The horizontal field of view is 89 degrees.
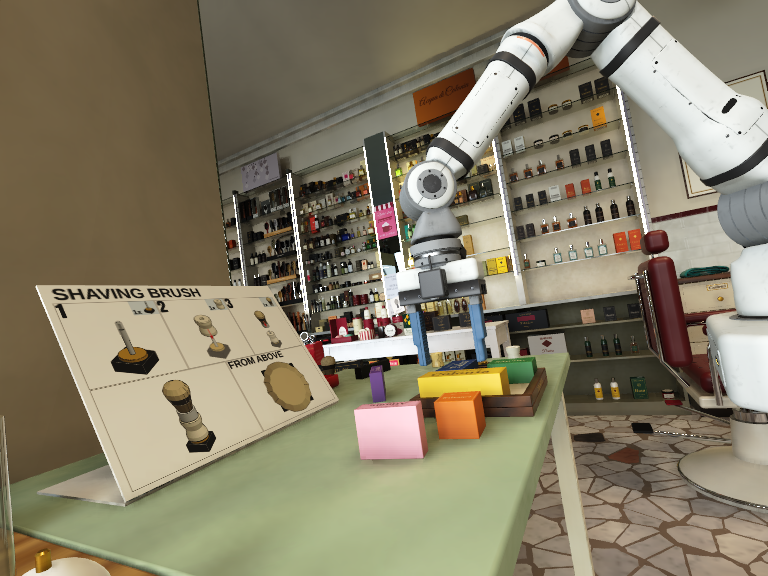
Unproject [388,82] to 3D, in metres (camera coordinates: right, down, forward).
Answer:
(0.043, -1.953, 3.708)

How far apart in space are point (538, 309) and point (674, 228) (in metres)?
1.082

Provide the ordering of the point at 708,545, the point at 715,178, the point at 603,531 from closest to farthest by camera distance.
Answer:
the point at 715,178
the point at 708,545
the point at 603,531

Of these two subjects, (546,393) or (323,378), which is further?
(323,378)

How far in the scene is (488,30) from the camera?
3193mm

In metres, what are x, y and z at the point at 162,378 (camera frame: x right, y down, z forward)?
(-0.308, 0.126, 0.543)

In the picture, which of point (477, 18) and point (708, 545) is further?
point (477, 18)

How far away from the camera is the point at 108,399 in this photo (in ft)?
1.553

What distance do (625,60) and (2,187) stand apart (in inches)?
39.83

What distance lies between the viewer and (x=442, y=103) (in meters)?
3.367

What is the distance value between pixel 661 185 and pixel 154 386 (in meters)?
3.353

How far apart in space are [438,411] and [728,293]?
2.726 m

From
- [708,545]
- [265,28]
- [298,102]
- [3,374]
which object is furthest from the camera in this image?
[298,102]

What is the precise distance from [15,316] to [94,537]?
0.496 meters

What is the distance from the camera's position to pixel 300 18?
278.6cm

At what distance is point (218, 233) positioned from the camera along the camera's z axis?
1.162 meters

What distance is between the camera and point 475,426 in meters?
0.469

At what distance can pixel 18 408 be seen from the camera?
639mm

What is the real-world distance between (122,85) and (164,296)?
2.057ft

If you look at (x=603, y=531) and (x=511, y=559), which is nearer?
(x=511, y=559)

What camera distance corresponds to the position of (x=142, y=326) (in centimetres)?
57.5

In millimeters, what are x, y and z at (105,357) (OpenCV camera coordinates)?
(-360, 90, 505)

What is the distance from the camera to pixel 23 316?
66.6 cm
